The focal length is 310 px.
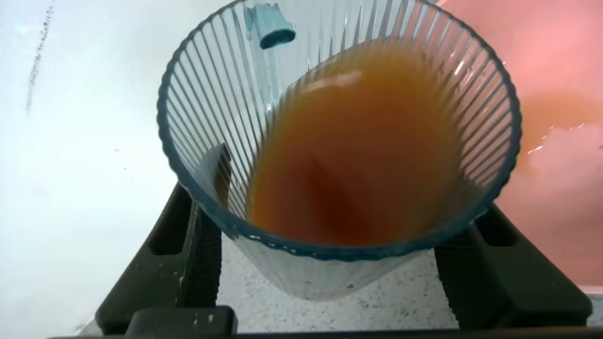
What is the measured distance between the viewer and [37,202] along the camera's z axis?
0.345 m

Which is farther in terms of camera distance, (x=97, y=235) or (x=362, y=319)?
(x=97, y=235)

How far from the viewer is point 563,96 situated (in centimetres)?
16.8

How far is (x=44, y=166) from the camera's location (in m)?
0.299

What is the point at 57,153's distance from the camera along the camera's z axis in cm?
29.0

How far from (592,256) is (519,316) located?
11.1 centimetres

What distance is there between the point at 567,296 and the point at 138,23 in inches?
10.08

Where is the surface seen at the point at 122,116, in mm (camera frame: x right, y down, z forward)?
(-156, -47, 273)

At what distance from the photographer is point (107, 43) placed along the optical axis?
21.5cm

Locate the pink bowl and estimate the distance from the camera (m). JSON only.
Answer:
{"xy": [556, 65], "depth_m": 0.166}

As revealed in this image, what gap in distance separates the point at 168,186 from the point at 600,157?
1.322ft

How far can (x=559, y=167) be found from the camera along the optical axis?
167mm

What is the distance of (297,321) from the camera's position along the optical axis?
1.018ft

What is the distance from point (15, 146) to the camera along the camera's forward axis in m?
0.269

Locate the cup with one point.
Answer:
[212, 89]

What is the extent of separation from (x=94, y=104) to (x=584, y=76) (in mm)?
336

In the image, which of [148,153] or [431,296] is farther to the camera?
[148,153]

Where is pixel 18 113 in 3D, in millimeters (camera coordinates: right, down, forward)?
(-223, -44, 242)

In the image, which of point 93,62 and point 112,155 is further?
point 112,155
